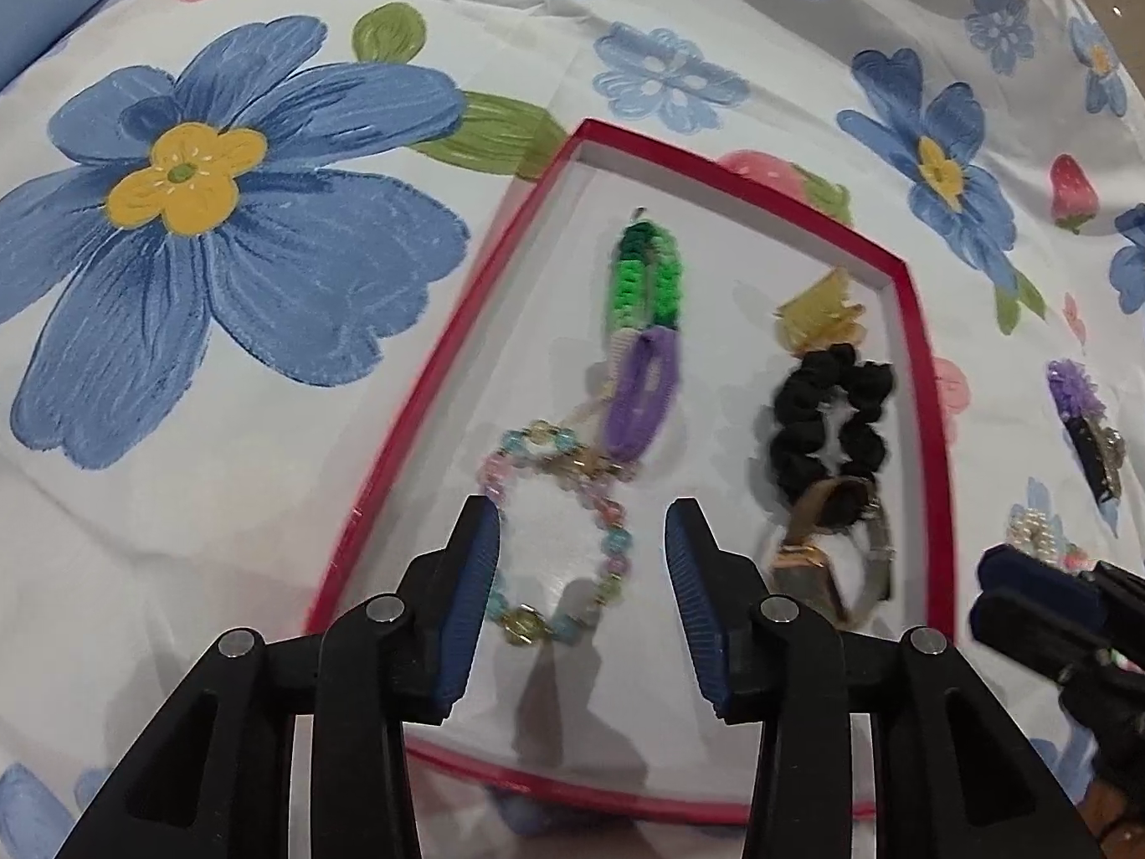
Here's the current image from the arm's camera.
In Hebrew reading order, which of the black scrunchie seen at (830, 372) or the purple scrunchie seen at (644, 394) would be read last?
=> The purple scrunchie
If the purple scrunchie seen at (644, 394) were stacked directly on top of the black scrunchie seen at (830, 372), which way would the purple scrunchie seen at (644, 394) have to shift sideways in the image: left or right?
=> Right
